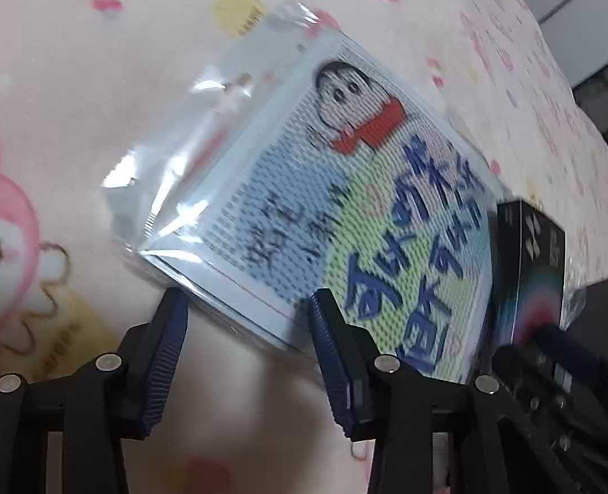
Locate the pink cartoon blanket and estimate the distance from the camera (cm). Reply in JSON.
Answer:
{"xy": [21, 66], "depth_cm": 8.2}

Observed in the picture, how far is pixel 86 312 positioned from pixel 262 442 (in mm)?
75

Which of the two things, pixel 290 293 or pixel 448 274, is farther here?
pixel 448 274

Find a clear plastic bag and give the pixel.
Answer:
(322, 203)

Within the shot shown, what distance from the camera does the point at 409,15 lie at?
227 millimetres

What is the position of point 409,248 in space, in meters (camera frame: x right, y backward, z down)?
(0.045, -0.145, 0.001)

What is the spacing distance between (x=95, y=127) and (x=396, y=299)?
0.13 metres

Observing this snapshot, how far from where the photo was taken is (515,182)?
28.6 cm

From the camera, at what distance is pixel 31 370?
0.07 meters

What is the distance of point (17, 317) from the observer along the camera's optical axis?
76 millimetres

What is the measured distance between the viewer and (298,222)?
4.75 inches

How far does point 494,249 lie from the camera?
18.2 cm

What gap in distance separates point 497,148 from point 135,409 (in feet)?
1.07

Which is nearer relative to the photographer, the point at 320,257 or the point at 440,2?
the point at 320,257

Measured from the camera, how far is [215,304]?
104mm

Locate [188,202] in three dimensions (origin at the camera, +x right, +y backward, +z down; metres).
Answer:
(-0.036, -0.104, -0.014)

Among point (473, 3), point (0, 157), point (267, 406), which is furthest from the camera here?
point (473, 3)

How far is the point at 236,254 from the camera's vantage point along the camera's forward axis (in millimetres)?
108

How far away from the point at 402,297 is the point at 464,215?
6.6 cm
